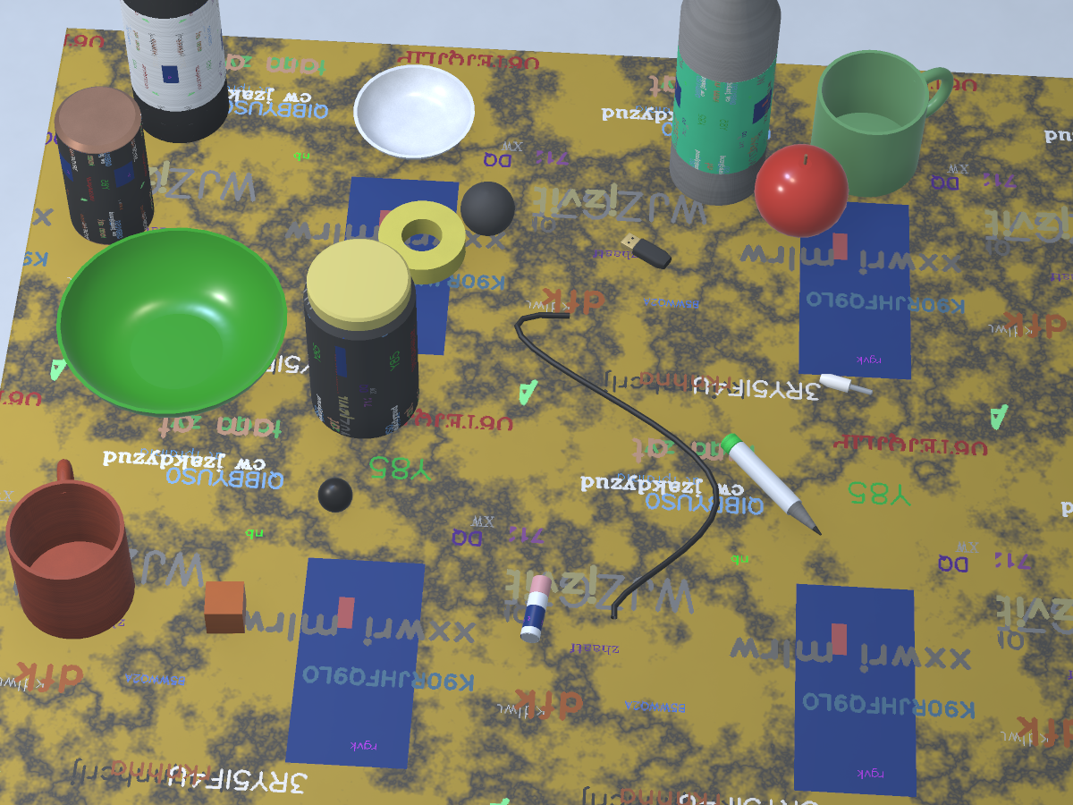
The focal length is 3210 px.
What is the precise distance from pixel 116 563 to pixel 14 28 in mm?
1442

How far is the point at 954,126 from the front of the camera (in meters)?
2.597

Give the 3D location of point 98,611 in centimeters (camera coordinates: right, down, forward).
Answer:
(-31.3, 14.9, 229.5)

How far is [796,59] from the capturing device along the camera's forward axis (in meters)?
3.569

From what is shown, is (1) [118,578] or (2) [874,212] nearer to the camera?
(1) [118,578]

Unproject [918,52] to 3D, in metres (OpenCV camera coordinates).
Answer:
(0.426, -0.391, 3.576)

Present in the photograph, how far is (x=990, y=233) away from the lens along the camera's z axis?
2.535 meters

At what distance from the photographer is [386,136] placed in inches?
101.56

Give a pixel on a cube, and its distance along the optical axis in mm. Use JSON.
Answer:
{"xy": [224, 607], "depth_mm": 2300}

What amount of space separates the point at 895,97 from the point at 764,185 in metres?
0.155

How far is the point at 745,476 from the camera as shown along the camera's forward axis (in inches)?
94.57

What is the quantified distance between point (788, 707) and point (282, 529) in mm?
397

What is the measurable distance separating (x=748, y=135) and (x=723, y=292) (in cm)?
12.3

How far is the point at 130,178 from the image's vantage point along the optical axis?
245.9cm

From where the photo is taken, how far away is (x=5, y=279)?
3383 mm

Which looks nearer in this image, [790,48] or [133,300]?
[133,300]

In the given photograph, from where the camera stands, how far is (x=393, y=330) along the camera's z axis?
2312 millimetres

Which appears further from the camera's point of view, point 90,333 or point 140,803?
point 90,333

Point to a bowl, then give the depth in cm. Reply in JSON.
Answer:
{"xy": [414, 112], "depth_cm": 259.4}
